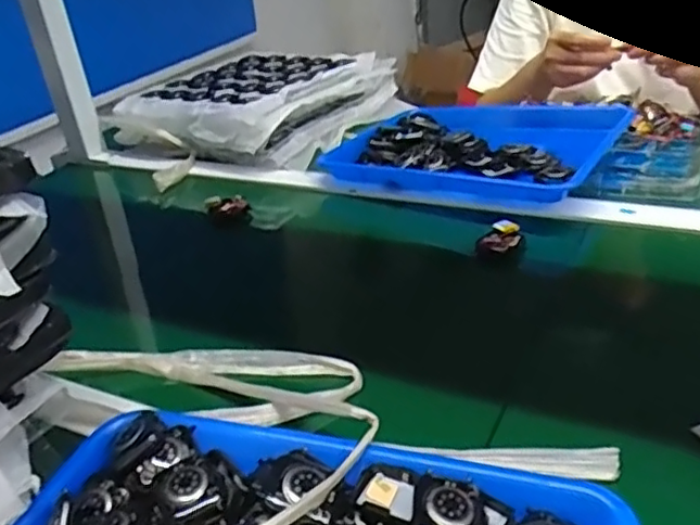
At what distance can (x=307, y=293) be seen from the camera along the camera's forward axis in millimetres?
2186

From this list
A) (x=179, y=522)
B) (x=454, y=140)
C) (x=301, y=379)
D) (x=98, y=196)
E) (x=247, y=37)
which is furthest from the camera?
(x=247, y=37)

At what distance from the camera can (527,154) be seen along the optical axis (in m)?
0.792

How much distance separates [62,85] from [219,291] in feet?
1.791

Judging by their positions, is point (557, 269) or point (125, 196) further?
point (125, 196)

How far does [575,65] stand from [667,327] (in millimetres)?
456

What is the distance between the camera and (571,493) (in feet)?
1.187

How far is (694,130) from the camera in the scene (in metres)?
0.826

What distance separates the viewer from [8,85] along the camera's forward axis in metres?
1.228

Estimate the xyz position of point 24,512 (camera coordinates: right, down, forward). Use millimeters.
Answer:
(-185, 142, 387)

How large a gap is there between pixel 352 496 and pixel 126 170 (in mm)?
761

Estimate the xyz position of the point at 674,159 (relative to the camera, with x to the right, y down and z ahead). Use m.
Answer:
(0.368, -0.116, 0.770)

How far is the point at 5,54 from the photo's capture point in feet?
3.769

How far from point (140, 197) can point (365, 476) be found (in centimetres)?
78.7

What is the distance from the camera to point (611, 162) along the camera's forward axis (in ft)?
2.602

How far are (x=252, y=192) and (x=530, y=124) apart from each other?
1.212 ft

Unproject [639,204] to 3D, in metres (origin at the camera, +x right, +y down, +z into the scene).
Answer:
(0.298, -0.060, 0.700)

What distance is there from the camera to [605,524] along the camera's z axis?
0.349 m

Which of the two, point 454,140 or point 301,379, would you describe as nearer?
point 301,379

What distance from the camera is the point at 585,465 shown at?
408mm

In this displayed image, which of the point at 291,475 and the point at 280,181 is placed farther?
the point at 280,181

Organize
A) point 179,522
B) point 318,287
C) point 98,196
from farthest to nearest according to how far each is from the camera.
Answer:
1. point 318,287
2. point 98,196
3. point 179,522

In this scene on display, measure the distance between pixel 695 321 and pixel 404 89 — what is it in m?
1.837
